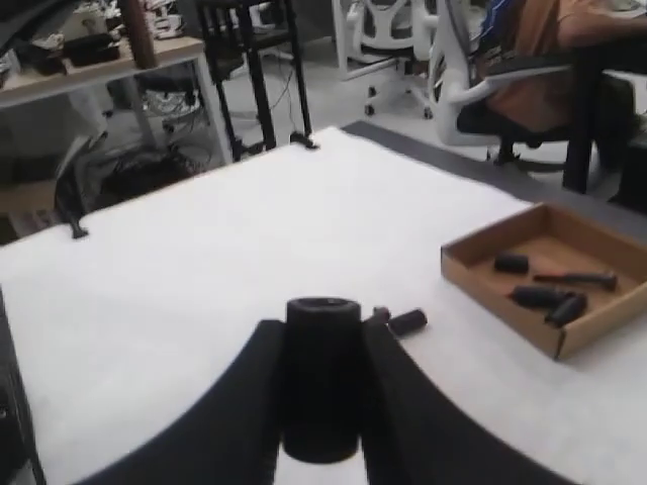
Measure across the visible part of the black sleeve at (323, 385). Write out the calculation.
True size ~ 3.5 cm
Edges: (321, 463), (327, 298)
Size in the image = sqrt((327 - 321)**2 + (463 - 298)**2) = 165 px
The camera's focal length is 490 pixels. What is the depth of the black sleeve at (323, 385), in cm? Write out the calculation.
Depth = focal length * true size / size in the image = 490 * 3.5 / 165 = 10.4 cm
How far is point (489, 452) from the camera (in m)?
0.07
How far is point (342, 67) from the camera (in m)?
3.65
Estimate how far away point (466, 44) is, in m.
1.60
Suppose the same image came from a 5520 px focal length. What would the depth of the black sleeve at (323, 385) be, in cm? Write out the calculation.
Depth = focal length * true size / size in the image = 5520 * 3.5 / 165 = 117.1 cm
